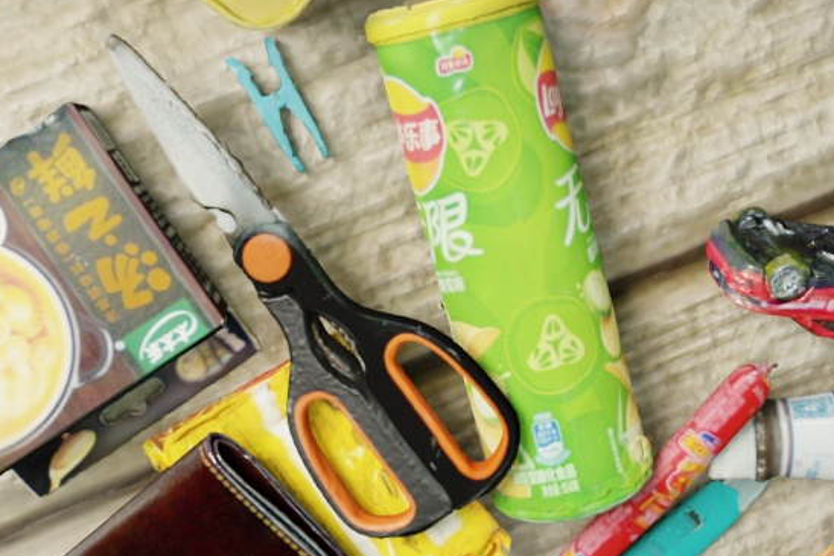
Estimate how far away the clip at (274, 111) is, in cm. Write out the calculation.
Edge pixels: (264, 39), (325, 157)
Real size: about 5.4 cm
Apparent size = sqrt((325 - 264)^2 + (157 - 39)^2) = 133 px
Focal length: about 1400 px
Depth = focal length * real size / apparent size = 1400 * 5.4 / 133 = 56.8 cm
